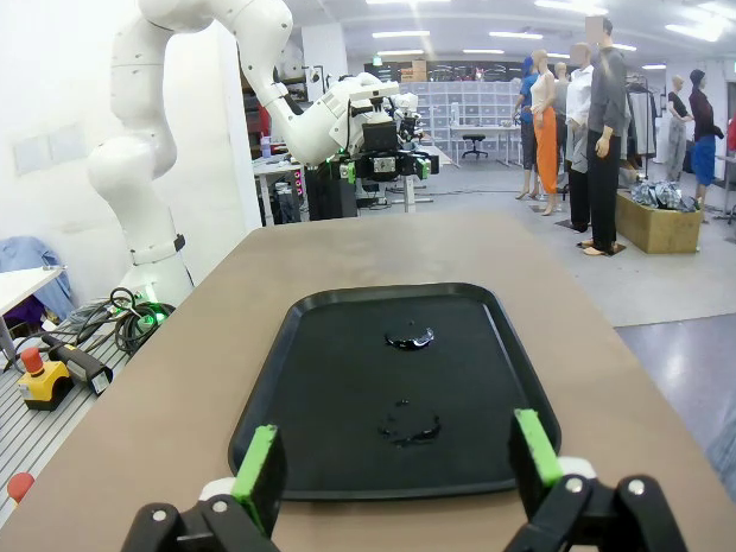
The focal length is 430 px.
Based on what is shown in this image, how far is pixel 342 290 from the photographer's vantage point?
561 mm

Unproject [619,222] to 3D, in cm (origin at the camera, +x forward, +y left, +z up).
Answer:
(324.3, -213.2, 46.9)

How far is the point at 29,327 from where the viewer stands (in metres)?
1.866

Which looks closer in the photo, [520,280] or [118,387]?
[118,387]

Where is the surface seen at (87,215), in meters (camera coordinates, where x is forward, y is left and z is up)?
(1.976, 1.504, 0.340)

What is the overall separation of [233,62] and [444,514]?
81.25 inches

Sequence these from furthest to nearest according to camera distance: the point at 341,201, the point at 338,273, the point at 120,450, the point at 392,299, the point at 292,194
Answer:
the point at 292,194 → the point at 341,201 → the point at 338,273 → the point at 392,299 → the point at 120,450

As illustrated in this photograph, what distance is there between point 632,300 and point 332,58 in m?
4.971

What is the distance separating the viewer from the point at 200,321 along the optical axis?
55.9 cm

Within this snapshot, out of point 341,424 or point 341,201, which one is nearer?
point 341,424

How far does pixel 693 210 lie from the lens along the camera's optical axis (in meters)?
2.690

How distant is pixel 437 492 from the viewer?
0.259 m

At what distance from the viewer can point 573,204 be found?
3243 millimetres

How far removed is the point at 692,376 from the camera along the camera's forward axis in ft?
4.994

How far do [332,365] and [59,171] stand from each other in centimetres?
228.3

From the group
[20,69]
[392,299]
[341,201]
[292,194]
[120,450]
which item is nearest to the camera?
[120,450]

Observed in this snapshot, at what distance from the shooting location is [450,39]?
5.157 metres

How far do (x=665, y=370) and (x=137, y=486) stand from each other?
2.044 metres

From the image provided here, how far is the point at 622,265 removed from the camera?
8.814 ft

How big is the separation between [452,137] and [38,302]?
5157 millimetres

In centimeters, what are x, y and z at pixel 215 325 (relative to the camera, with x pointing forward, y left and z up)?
(54.2, 20.0, -6.5)

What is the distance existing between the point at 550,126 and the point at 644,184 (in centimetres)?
97.6

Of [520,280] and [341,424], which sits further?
[520,280]
